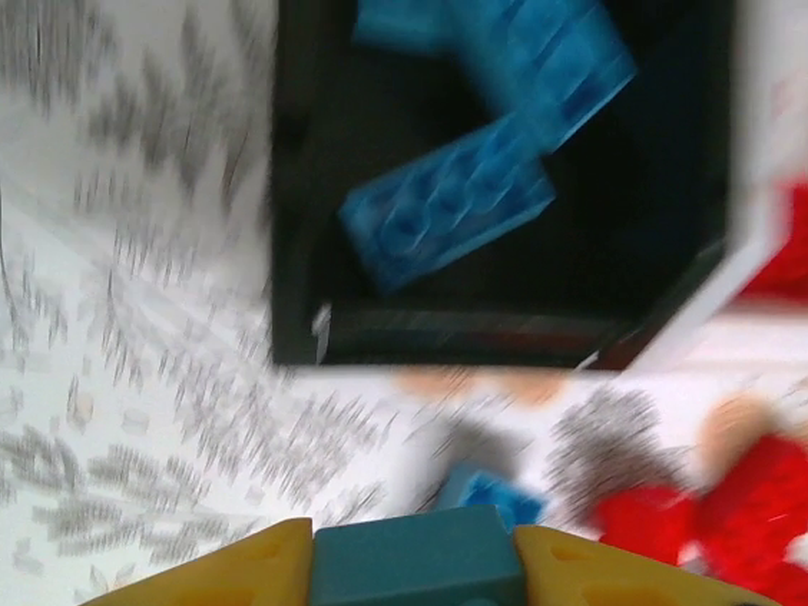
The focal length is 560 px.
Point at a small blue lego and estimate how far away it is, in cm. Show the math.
Position in the image: (469, 486)
Edges: (446, 483), (536, 521)
Apparent size = √((536 − 446)² + (521 − 483)²) = 98 px
Real size ≈ 3.6 cm
Distance = focal length × real size ÷ apparent size = 560 × 3.6 ÷ 98 = 20.6 cm
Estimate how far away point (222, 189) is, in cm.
18.9
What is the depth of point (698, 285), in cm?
15.6
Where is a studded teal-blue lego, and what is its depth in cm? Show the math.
Position in the image: (414, 27)
Edges: (354, 27), (450, 27)
Apparent size = 450 − 354 = 96 px
Real size ≈ 3.2 cm
Distance = focal length × real size ÷ apparent size = 560 × 3.2 ÷ 96 = 18.7 cm
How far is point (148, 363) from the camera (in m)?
0.19
